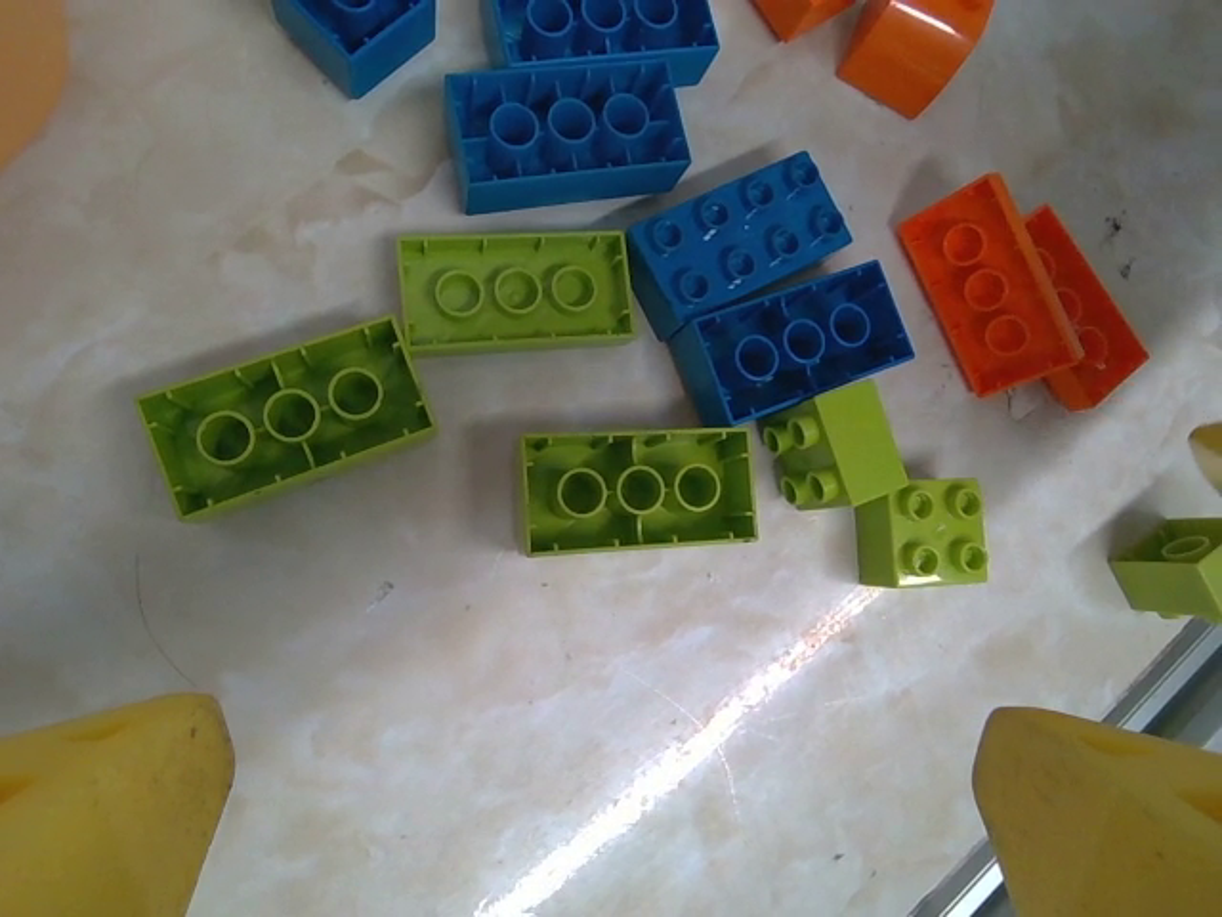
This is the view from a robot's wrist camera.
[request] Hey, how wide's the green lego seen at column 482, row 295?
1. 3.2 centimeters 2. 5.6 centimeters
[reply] 1
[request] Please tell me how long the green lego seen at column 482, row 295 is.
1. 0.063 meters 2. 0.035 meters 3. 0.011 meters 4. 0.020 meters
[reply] 1
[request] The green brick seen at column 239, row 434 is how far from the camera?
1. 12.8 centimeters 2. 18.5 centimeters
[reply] 2
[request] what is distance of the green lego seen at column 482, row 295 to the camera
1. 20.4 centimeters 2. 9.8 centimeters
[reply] 1
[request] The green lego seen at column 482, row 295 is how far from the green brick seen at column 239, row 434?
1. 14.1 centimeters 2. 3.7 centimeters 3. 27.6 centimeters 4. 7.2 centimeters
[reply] 4
